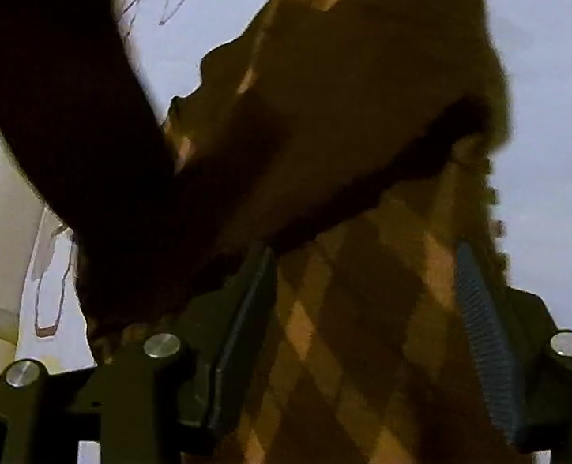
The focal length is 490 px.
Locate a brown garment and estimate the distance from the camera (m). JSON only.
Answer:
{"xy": [369, 127], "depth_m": 0.205}

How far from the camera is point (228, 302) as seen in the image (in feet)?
0.324

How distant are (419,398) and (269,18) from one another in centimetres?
27.1

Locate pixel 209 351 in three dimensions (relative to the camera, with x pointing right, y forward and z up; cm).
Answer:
(-1.4, 8.6, -2.2)

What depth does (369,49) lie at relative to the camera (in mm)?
217

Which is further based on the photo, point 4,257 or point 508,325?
point 4,257

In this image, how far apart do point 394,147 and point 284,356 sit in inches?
4.24

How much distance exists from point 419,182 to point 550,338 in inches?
4.53

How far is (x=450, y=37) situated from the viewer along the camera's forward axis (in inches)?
7.23

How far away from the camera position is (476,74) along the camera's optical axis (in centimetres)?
16.9

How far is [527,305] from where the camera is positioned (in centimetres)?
8.8

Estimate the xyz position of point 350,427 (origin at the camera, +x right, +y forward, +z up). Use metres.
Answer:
(0.022, 0.180, -0.078)

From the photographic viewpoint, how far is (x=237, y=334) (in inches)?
3.58

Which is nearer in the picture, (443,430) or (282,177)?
(443,430)

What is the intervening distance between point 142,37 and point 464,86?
28.81 inches

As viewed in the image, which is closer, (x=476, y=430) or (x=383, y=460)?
(x=476, y=430)

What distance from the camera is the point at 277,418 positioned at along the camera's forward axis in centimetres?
21.5

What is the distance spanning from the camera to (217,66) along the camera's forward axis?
0.375 meters
